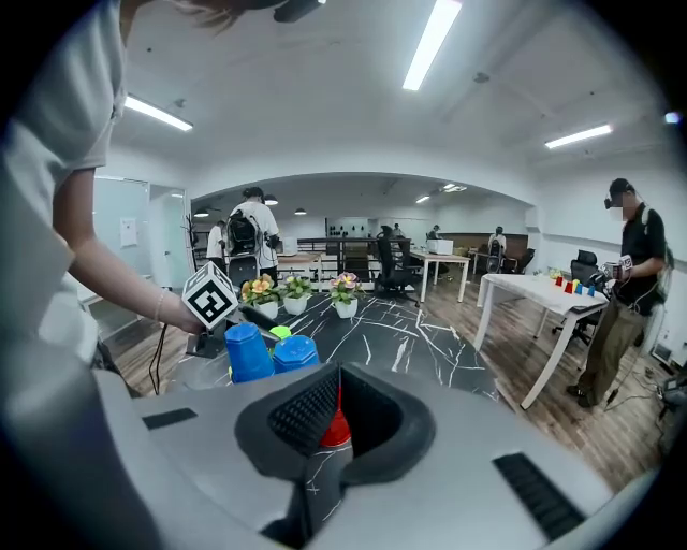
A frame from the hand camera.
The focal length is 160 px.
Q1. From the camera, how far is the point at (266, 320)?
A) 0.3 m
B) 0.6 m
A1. A

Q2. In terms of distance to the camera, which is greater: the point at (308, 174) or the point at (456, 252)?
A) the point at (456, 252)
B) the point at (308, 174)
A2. A

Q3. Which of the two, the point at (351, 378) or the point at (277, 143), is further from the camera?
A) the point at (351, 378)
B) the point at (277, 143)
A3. B

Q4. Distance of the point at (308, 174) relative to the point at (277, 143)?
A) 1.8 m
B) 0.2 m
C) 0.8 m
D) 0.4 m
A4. C

